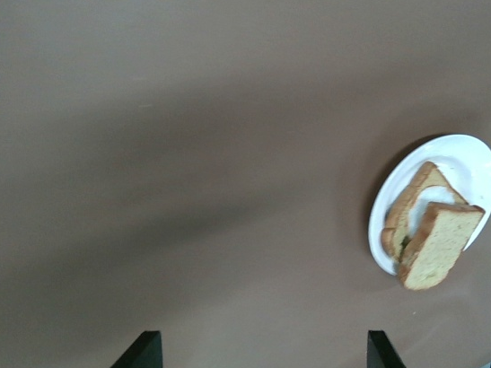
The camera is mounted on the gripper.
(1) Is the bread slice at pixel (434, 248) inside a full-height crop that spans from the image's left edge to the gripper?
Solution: no
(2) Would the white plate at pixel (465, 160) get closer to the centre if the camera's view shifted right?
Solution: yes
